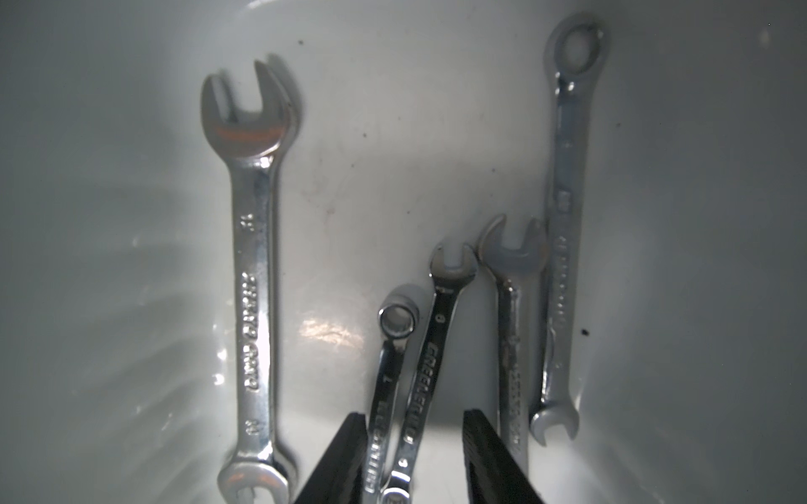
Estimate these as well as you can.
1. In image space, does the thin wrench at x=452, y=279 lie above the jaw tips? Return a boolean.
True
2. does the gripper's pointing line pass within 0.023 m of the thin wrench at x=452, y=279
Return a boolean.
False
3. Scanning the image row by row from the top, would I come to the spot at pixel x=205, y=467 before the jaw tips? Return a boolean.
False
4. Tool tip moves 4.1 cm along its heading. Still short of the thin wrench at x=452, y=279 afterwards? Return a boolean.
False
